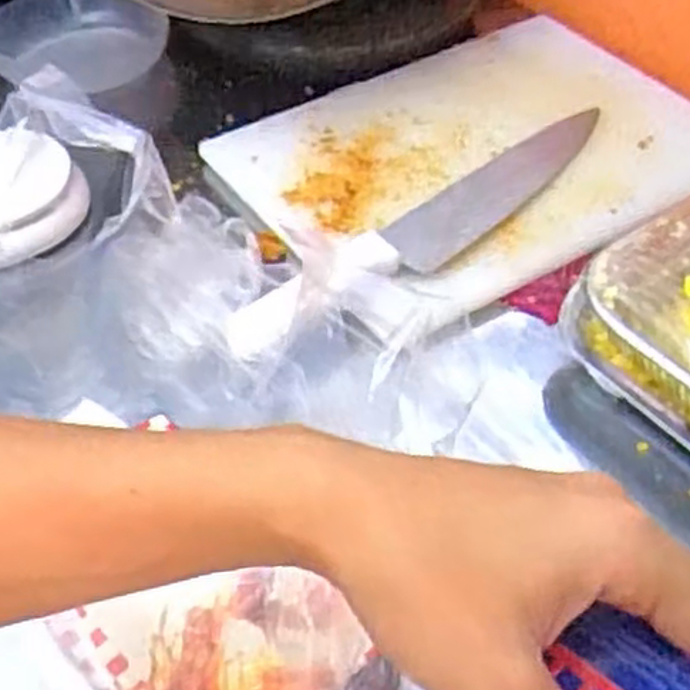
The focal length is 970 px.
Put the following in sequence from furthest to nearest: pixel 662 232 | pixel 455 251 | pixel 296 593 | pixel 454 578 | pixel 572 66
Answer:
pixel 572 66, pixel 455 251, pixel 662 232, pixel 296 593, pixel 454 578

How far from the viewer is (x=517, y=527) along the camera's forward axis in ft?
0.89

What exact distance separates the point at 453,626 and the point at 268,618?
7.01 inches

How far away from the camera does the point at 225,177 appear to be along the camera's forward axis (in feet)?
2.38

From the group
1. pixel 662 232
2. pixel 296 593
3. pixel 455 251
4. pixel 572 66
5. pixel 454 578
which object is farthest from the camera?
pixel 572 66

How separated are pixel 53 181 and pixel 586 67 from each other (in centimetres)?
42.6

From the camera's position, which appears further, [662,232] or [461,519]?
[662,232]

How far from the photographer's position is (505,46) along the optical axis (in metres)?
0.82

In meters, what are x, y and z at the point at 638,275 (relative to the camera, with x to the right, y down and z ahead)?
(0.168, -0.040, 0.565)

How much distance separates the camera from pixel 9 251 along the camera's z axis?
67.9cm

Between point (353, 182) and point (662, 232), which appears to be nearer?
point (662, 232)

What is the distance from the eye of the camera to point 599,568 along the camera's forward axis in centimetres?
26.9

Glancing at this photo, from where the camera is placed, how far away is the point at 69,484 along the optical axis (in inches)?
10.95

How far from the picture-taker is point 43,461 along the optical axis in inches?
11.12

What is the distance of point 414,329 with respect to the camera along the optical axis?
2.036ft

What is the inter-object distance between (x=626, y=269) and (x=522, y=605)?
1.127ft

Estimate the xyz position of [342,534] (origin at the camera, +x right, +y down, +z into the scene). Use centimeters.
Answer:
(-0.1, 5.3, 27.2)

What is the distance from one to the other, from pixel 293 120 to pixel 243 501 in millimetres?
525

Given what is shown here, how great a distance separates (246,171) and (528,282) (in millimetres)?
226

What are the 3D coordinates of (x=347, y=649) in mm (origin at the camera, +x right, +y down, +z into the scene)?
(1, 130, 413)

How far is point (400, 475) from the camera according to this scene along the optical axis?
28.3 cm

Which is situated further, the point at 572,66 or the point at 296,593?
the point at 572,66

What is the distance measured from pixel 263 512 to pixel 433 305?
14.62 inches
